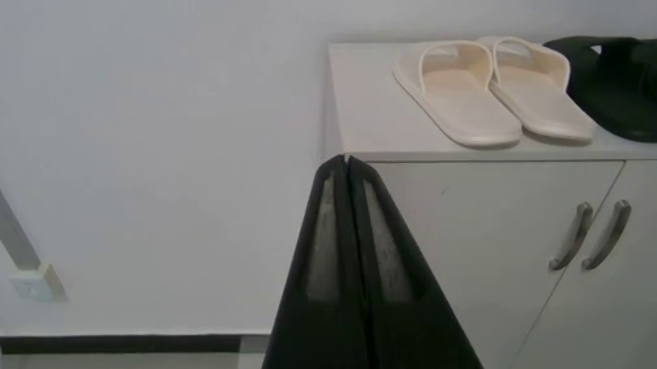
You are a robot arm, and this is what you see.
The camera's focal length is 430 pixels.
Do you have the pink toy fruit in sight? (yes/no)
No
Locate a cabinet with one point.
(469, 249)
